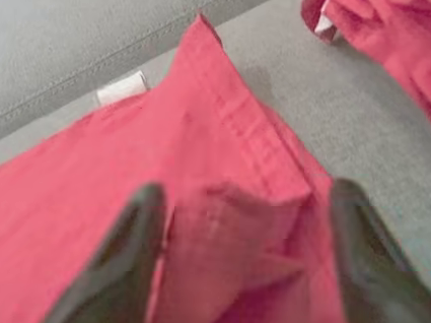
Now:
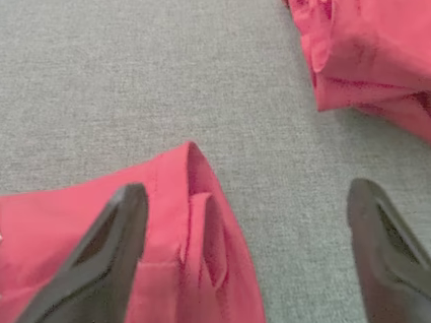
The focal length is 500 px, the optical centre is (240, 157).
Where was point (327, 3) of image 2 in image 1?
[413, 2]
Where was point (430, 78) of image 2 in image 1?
out of view
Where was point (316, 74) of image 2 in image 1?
out of view
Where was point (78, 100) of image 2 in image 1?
hidden
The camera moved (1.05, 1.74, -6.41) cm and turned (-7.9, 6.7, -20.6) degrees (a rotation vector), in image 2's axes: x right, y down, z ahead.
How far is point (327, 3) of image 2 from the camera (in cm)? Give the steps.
Match in image 1: (413, 2)
Lens distortion: small
Without the rotation = (413, 2) rotated by (7.9, -6.7, 20.6) degrees = (412, -6)
Shift in x = 412 - 327 = 85 px
Pixels from centre = 412 - 240 = 172 px
Depth = (focal length * move right - pixels from centre * move ahead) / shift = (500 * 1.05 - 172 * (-6.41)) / 85 = (525 - (-1102.52)) / 85 = 1627.52 / 85 = 19.1 cm
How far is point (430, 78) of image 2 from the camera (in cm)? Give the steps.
Match in image 1: out of view, so can't triangulate
Depth by eye: about 17.8 cm
